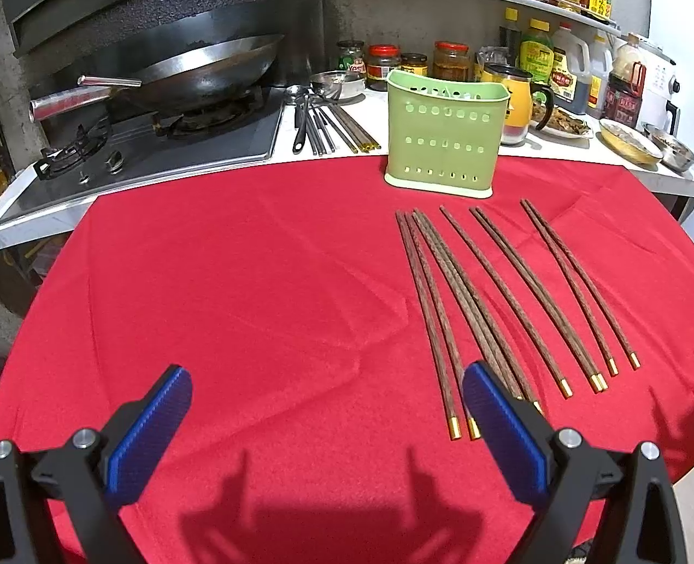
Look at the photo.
Input: dist the spot at pixel (541, 393) to the spot at pixel (274, 110) (millimetres)? Roughly is fine. Spell it out.
Output: six hundred sixty-one millimetres
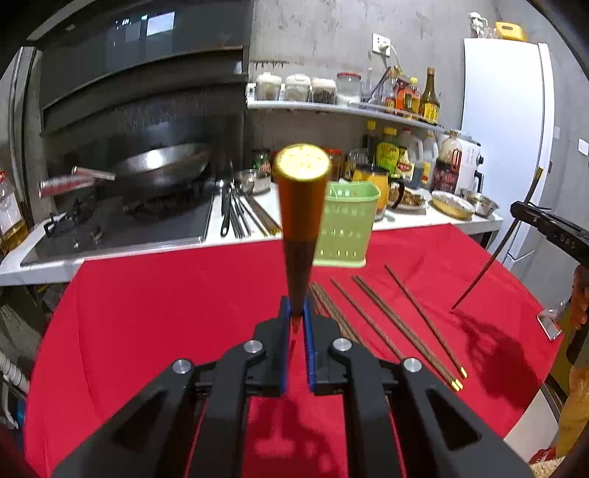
Input: dist the spot at pixel (293, 359) to the spot at pixel (337, 377) (millimetres)? Roughly is fine. Spell it out.
Output: two hundred two millimetres
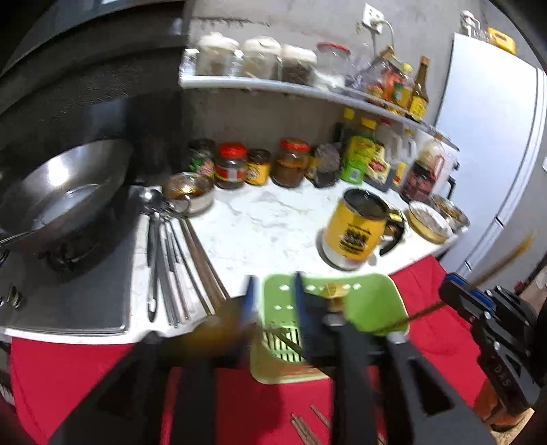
Input: dist the spot at pixel (124, 223) to the spot at pixel (229, 313) (millimetres)? Roughly is fine. Spell it out.
Output: four hundred nineteen millimetres
